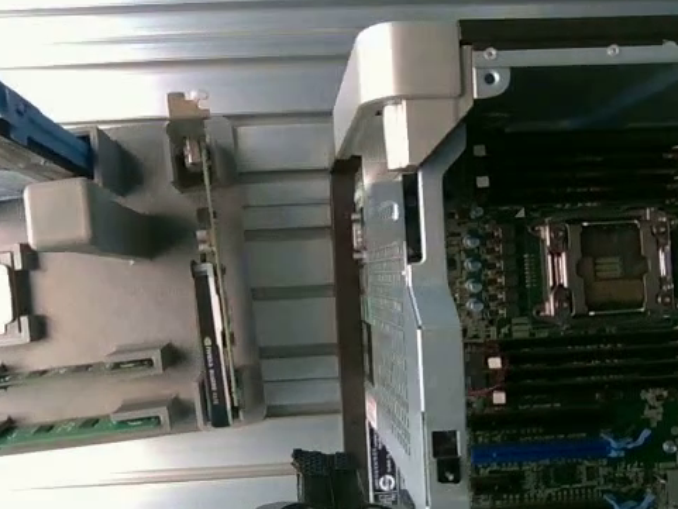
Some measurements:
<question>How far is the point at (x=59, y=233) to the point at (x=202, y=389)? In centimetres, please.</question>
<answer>Just about 13.8 centimetres.</answer>
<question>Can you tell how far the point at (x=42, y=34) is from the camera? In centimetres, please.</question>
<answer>Approximately 37.0 centimetres.</answer>
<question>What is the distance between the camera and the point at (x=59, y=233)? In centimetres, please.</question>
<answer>22.4 centimetres or so.</answer>
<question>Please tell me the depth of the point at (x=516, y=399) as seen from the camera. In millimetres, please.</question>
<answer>Estimated at 370 millimetres.</answer>
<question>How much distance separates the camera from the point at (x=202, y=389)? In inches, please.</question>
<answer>12.7 inches.</answer>
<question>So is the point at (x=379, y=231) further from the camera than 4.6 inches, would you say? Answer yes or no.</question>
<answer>Yes.</answer>
